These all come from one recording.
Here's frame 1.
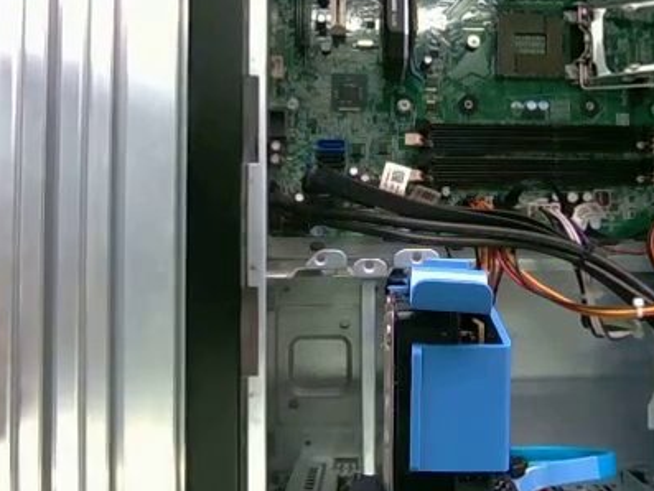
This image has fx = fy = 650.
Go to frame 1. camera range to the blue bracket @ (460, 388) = 12 cm
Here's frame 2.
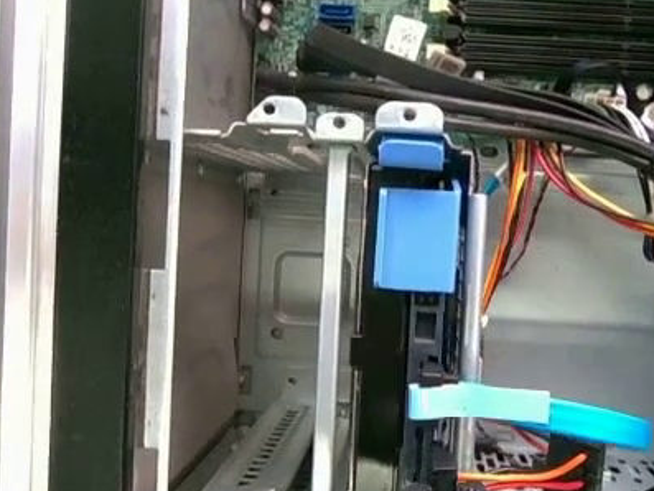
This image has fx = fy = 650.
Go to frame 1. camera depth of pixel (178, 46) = 41 cm
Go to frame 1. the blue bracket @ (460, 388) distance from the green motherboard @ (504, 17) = 32 cm
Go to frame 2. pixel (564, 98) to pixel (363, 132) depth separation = 7 cm
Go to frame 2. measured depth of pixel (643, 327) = 31 cm
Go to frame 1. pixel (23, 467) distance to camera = 41 cm
